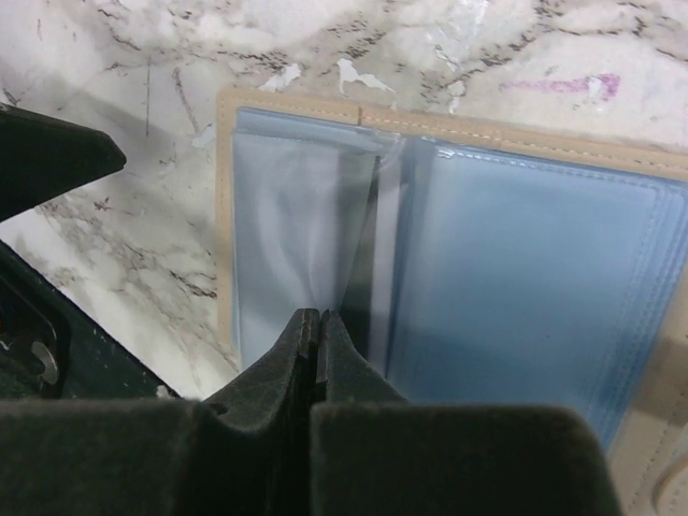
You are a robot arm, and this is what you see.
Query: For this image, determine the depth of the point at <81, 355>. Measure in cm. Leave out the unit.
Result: 28.7
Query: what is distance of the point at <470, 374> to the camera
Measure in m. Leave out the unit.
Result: 0.138
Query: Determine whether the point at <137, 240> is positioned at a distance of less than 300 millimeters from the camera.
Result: Yes
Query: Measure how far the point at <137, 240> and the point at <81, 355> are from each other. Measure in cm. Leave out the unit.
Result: 11.6
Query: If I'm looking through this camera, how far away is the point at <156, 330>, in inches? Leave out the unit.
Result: 9.2
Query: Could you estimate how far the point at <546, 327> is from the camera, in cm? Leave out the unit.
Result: 12.3
